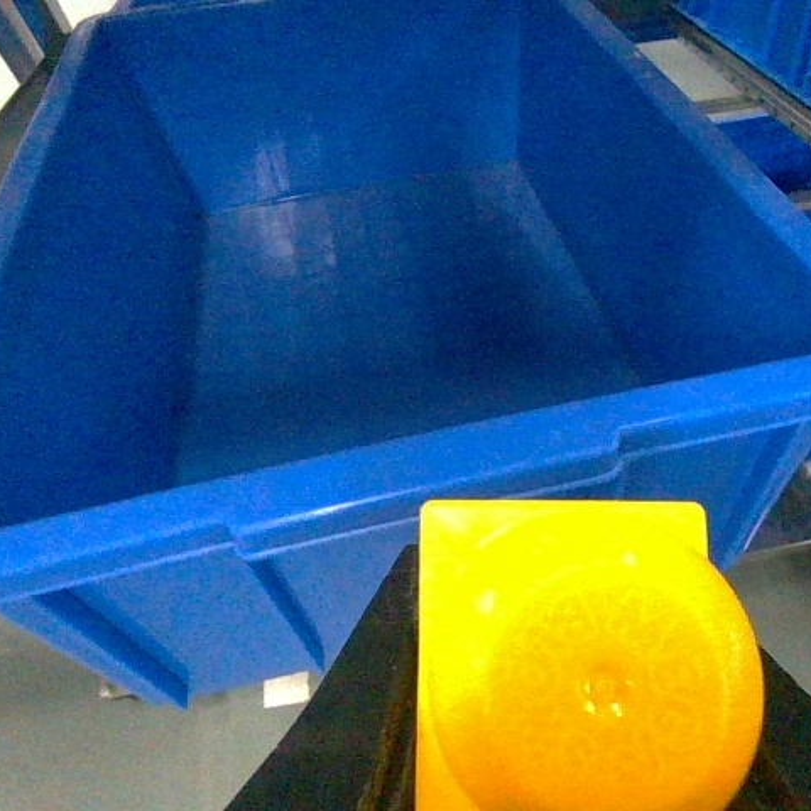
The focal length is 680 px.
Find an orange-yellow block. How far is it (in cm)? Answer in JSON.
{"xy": [590, 659], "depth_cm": 6.2}
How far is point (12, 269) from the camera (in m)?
0.308
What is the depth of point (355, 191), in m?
0.630
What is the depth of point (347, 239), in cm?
58.4
